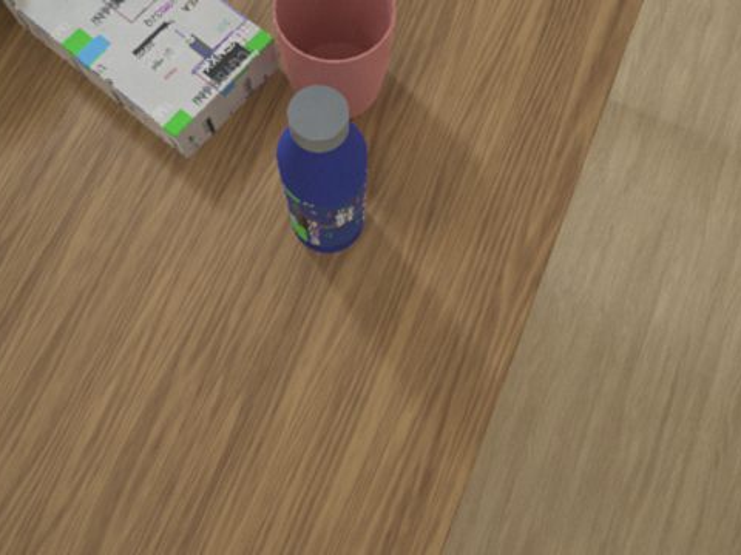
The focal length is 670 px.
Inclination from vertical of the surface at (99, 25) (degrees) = 90
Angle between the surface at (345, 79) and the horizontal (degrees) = 89
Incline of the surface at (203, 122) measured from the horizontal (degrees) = 89
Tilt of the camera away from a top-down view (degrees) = 15
